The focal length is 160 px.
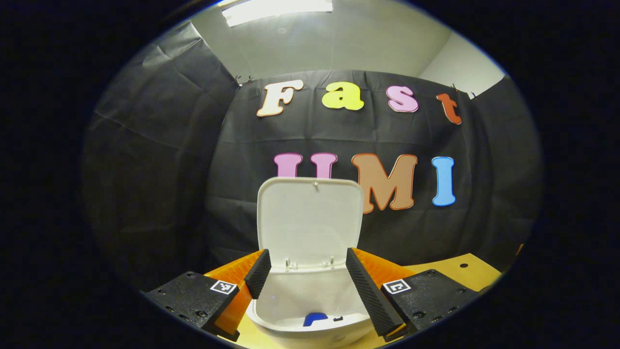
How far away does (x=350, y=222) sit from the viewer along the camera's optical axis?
262 millimetres

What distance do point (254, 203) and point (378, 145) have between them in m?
0.68

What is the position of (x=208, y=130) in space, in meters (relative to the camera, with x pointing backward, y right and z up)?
(-0.680, -0.552, 0.272)

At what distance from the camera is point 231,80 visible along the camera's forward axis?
0.75 meters

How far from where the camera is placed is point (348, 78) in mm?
756

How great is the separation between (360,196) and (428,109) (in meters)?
0.82

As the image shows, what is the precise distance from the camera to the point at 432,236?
1.836 ft

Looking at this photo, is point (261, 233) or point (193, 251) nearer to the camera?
point (261, 233)

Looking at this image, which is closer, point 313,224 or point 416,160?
point 313,224

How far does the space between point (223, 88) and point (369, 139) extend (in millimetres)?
914

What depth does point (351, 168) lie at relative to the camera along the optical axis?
653 mm

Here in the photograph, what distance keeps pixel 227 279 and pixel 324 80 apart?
103.6 centimetres

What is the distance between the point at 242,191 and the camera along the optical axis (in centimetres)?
74.6

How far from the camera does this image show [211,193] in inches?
29.13

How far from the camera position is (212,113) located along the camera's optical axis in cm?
67.1

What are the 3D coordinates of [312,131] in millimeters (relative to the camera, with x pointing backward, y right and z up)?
(-717, 10, 237)

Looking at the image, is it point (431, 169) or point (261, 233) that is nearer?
point (261, 233)

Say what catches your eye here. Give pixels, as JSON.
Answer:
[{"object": "white desktop bin", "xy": [310, 326]}]
